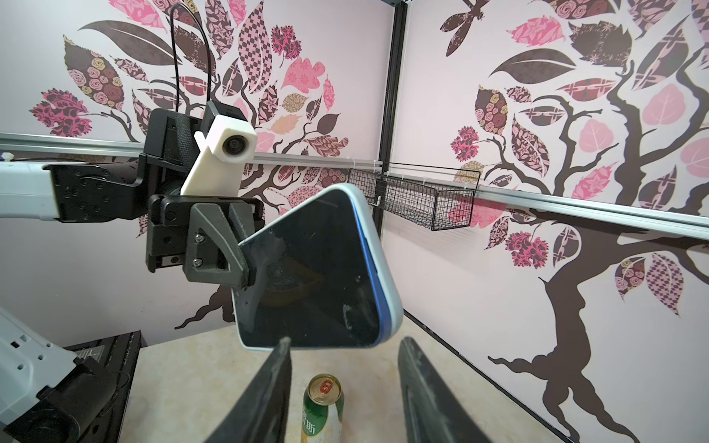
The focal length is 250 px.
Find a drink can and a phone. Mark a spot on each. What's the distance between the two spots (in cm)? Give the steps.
Drink can: at (323, 399), depth ≈ 37.9 cm
Phone: at (321, 297), depth ≈ 12.9 cm
Offset in the image plane ≈ 22.9 cm
Depth offset = 37.9 - 12.9 = 25.0 cm
Total distance = √(offset in the image plane² + depth offset²) = √(22.9² + 25.0²) = 33.9 cm
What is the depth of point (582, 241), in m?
0.488
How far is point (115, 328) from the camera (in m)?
0.615
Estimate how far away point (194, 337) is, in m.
0.630
